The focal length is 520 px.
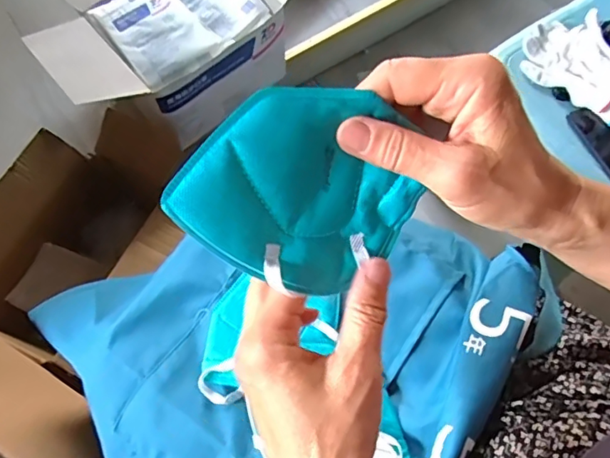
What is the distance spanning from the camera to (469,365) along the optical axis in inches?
15.03

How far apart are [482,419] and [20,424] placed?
49.0 centimetres

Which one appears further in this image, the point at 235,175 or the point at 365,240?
the point at 365,240

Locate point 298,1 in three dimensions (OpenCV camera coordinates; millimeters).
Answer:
(-11, -426, 975)

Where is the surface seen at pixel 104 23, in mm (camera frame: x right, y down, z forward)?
(-298, -304, 778)

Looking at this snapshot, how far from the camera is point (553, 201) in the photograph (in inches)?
10.12

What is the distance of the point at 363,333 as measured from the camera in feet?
0.849

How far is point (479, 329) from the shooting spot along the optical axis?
1.300 ft

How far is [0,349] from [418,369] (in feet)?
1.745

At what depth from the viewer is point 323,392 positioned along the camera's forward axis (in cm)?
25.0

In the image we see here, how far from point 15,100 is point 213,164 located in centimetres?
84.4

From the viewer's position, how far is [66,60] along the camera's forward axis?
0.754 m

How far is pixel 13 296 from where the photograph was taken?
811 millimetres

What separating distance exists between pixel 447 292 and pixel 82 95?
58.3 cm

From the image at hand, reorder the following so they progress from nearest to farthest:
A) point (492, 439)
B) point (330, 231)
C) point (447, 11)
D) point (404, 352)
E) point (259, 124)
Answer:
point (259, 124)
point (330, 231)
point (492, 439)
point (404, 352)
point (447, 11)

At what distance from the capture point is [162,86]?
767 mm

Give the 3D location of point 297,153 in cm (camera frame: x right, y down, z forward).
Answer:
(-0.4, -3.7, 25.4)

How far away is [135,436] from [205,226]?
0.259 m

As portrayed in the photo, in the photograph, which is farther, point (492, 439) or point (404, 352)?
point (404, 352)

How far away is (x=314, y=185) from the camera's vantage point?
263 mm

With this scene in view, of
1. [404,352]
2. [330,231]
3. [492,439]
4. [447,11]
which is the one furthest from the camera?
[447,11]

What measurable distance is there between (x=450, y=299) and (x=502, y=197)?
0.197 metres

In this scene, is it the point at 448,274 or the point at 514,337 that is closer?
the point at 514,337
